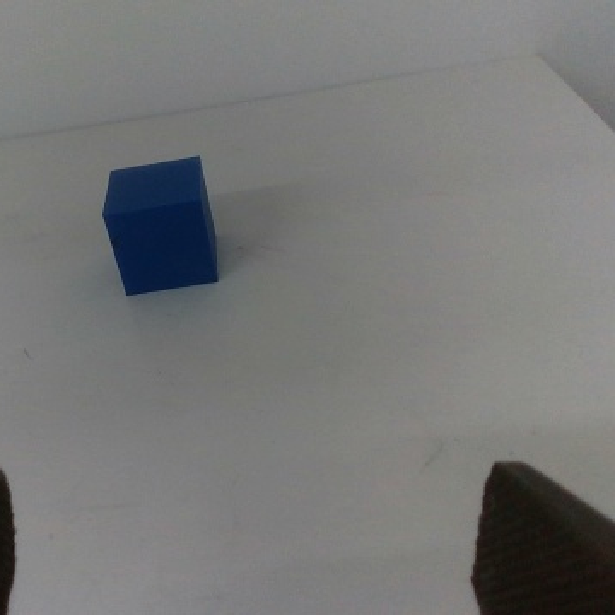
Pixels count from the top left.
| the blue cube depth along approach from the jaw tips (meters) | 0.286 |
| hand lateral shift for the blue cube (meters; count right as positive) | -0.032 |
